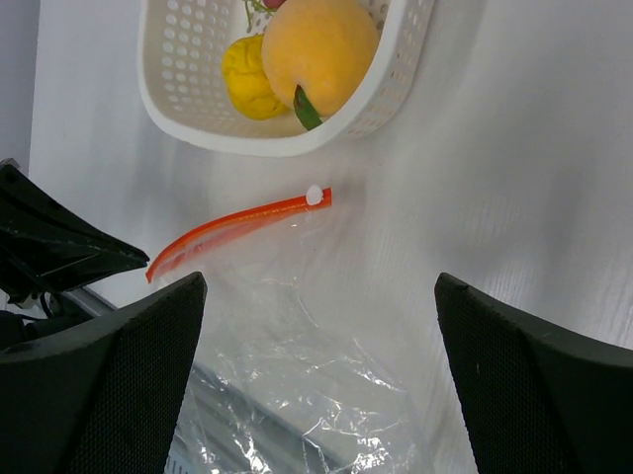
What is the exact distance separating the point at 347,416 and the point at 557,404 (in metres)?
0.29

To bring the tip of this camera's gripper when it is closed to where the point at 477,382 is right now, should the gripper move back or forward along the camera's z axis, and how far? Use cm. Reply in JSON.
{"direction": "back", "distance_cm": 4.8}

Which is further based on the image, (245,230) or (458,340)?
(245,230)

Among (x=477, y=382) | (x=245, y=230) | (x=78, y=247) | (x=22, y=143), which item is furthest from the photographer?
(x=22, y=143)

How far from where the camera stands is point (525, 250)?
0.24 meters

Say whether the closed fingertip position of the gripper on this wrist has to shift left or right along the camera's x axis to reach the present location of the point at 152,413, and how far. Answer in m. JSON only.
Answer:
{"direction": "left", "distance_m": 0.038}

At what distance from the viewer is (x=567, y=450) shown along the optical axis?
0.216ft

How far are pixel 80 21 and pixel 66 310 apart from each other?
1.435ft

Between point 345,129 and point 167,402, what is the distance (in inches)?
6.82

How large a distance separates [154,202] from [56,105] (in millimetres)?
316

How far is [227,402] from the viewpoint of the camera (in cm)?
40.4

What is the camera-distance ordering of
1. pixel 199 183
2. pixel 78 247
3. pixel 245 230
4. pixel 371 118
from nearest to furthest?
pixel 371 118 → pixel 78 247 → pixel 245 230 → pixel 199 183

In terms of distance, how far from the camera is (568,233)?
0.23 m

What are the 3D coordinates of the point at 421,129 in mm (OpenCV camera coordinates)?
(88, -73, 282)

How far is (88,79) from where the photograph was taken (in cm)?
57.8

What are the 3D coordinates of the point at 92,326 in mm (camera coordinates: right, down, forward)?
(-50, 24, 90)

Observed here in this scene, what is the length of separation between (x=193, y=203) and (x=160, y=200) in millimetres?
64

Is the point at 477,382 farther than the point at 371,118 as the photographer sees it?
No

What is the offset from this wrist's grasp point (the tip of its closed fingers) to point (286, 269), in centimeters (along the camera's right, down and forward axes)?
(-1.7, 2.3, 21.7)

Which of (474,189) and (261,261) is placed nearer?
(474,189)

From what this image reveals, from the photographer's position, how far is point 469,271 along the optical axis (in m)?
0.26

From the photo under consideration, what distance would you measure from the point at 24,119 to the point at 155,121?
0.61 m

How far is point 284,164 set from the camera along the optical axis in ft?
1.18

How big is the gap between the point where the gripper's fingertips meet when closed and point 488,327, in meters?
0.07

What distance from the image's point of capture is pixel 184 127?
0.966 feet

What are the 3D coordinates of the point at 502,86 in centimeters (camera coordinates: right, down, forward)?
(13.3, -9.3, 24.9)

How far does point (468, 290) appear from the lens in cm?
11.4
